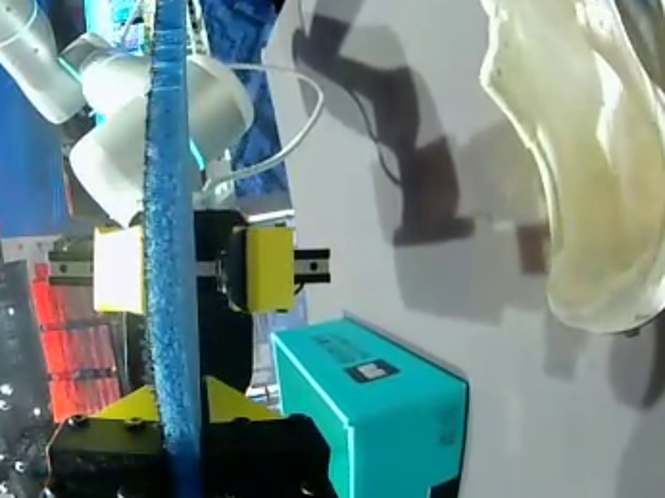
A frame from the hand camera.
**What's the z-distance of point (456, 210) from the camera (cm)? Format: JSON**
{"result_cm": 40.1}

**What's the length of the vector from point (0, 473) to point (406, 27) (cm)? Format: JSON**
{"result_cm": 696.4}

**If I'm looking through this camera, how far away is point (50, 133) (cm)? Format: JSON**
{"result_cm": 193.0}

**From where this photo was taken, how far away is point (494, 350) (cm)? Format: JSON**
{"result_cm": 36.9}

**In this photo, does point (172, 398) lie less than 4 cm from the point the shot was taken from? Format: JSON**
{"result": false}

